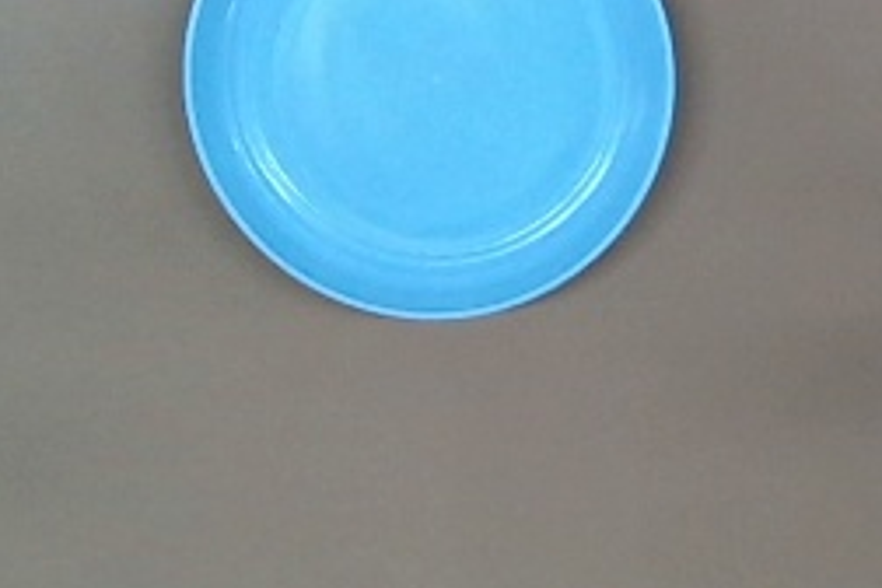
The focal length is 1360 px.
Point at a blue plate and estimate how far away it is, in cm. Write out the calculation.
Pixel: (428, 57)
Edges: (187, 77), (673, 77)
Span in the image = 673 - 187 = 486 px
True span ≈ 19.9 cm
Distance from the camera = focal length * true span / span in the image = 1360 * 19.9 / 486 = 55.7 cm
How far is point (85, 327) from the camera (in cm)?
58.9
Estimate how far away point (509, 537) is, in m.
0.61
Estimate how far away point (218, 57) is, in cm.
55.5
